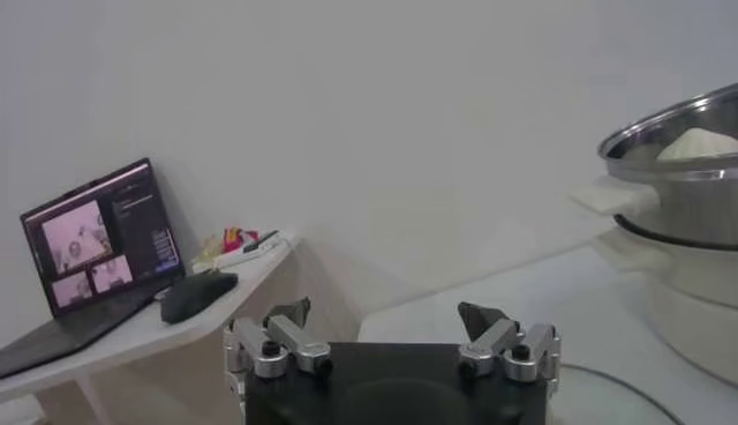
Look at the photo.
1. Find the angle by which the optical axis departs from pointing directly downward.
about 78°
